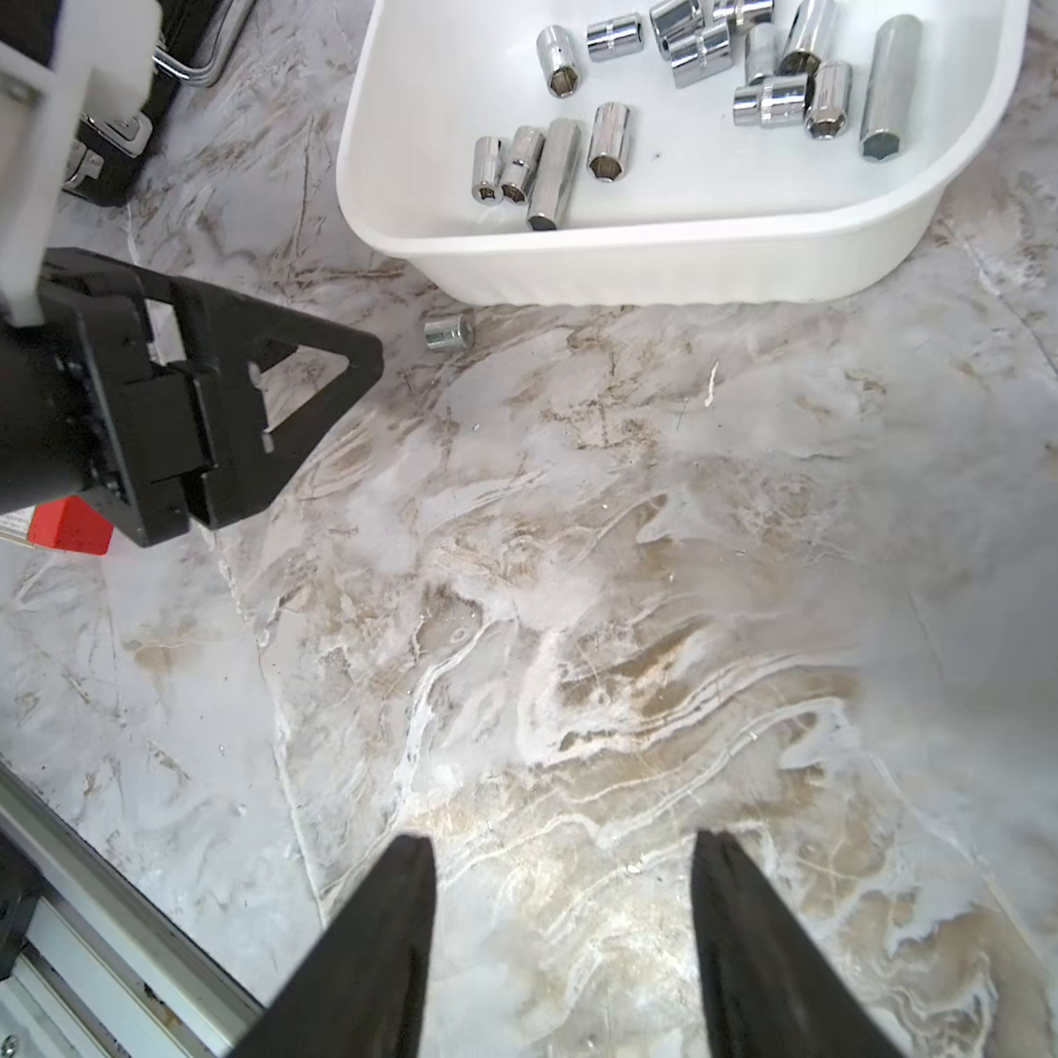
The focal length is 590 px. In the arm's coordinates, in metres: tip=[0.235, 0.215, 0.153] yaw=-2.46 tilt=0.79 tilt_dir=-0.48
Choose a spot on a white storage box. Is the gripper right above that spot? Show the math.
White storage box: at (649, 267)
Spot straight below the gripper: (711, 764)
Gap right in the image ≈ -0.005 m
Gap up in the image ≈ 0.165 m
Image right, in the arm's axes = (cos(yaw), sin(yaw)) = (cos(-2.46), sin(-2.46)) = (-0.777, -0.630)
Image up, in the arm's axes = (-sin(yaw), cos(yaw)) = (0.630, -0.777)
Move = gap right × image right + gap up × image up = -0.005 × (-0.777, -0.630) + 0.165 × (0.630, -0.777) = (0.108, -0.125) m
Target = tip + move = (0.235, 0.215) + (0.108, -0.125) = (0.343, 0.090) m
Length of the move = √(0.108² + (-0.125)²) = 0.165 m
Lined up (within 0.02 m)? 0.165 ≥ 0.02, so no
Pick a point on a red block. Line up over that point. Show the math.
Red block: at (72, 529)
Spot straight below the gripper: (711, 764)
Gap right in the image ≈ -0.360 m
Gap up in the image ≈ 0.109 m
Image right, in the arm's axes = (cos(yaw), sin(yaw)) = (cos(-2.46), sin(-2.46)) = (-0.777, -0.630)
Image up, in the arm's axes = (-sin(yaw), cos(yaw)) = (0.630, -0.777)
Move = gap right × image right + gap up × image up = -0.360 × (-0.777, -0.630) + 0.109 × (0.630, -0.777) = (0.348, 0.142) m
Target = tip + move = (0.235, 0.215) + (0.348, 0.142) = (0.583, 0.357) m
Length of the move = √(0.348² + 0.142²) = 0.376 m
Lined up before the move (within 0.02 m)? 0.376 ≥ 0.02, so no
